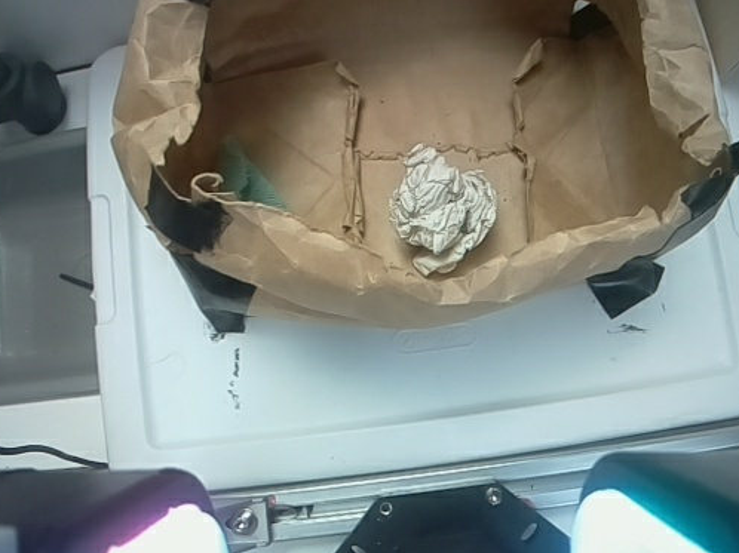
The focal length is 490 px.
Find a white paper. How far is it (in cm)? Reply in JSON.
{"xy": [445, 209], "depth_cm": 26.7}
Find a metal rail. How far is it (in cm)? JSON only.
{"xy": [552, 476], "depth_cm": 28.8}
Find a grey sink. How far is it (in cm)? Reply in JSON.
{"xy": [3, 277], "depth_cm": 39.2}
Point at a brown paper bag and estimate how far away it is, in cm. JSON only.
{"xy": [155, 97], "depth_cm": 19.9}
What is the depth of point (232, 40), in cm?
28.4
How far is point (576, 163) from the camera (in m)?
0.299
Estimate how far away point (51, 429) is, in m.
0.325
